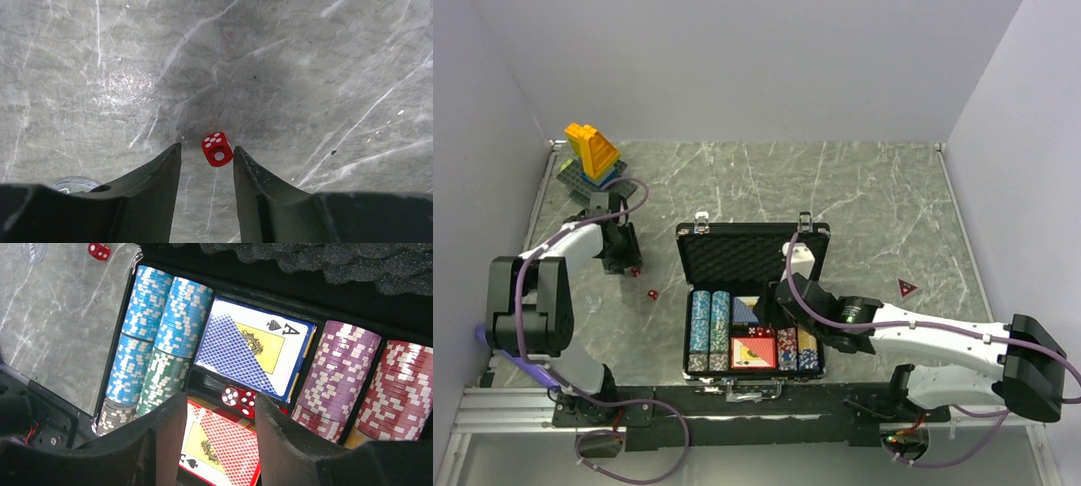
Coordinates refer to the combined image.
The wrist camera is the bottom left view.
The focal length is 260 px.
sideways alignment to the red card deck located at (x=225, y=442) = 0.2 cm to the right
tool tip to the case located at (x=360, y=304) = 11.9 cm
fingers to the red card deck located at (x=225, y=442) forward along the approach axis = 1.4 cm
